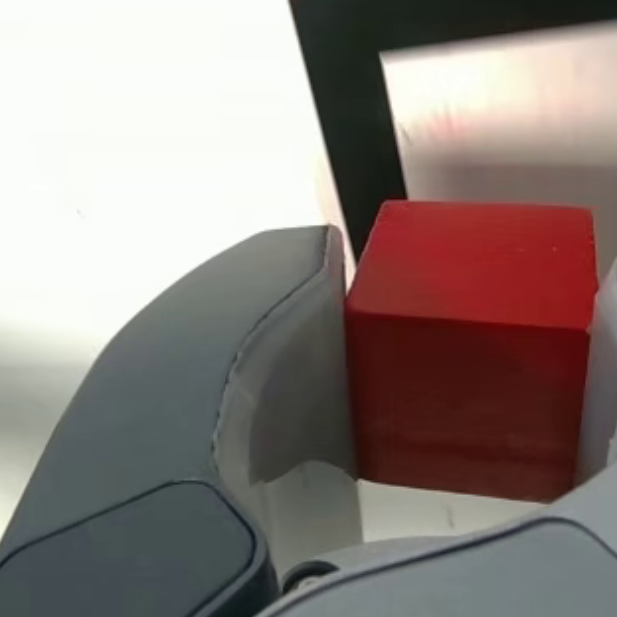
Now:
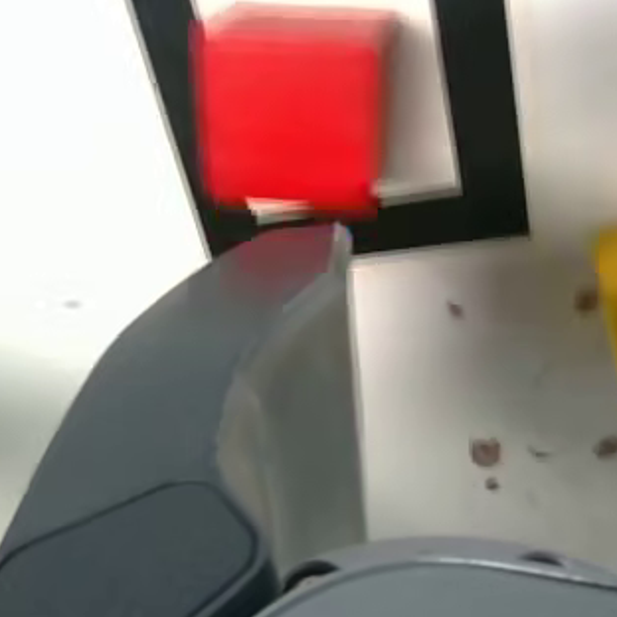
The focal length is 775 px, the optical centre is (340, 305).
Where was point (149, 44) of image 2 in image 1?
[331, 134]
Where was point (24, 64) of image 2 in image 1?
[185, 145]
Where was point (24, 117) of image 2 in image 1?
[182, 197]
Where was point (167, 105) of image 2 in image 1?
[345, 196]
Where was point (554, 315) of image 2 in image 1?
out of view
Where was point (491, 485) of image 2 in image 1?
out of view
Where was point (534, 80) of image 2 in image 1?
out of view
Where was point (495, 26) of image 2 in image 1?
out of view
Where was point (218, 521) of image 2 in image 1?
on the gripper
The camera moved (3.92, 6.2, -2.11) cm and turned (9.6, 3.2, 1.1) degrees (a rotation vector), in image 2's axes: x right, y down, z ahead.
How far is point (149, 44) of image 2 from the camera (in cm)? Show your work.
Match in image 1: (331, 134)
Lens distortion: small
Corrected for the turn = (331, 134) rotated by (-9.6, -3.2, -1.1) degrees = (286, 267)
Shift in y = 267 - 44 = 223 px
Pixels from centre = 267 - 305 = -38 px
Depth = (focal length * move down - pixels from centre * move ahead) / shift = (775 * 6.2 - (-38) * (-2.11)) / 223 = (4805 - 80.18) / 223 = 4724.82 / 223 = 21.2 cm
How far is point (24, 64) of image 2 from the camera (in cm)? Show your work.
Match in image 1: (185, 145)
Lens distortion: small
Corrected for the turn = (185, 145) rotated by (-9.6, -3.2, -1.1) degrees = (141, 279)
Shift in y = 279 - 64 = 215 px
Pixels from centre = 279 - 305 = -26 px
Depth = (focal length * move down - pixels from centre * move ahead) / shift = (775 * 6.2 - (-26) * (-2.11)) / 215 = (4805 - 54.86) / 215 = 4750.14 / 215 = 22.1 cm
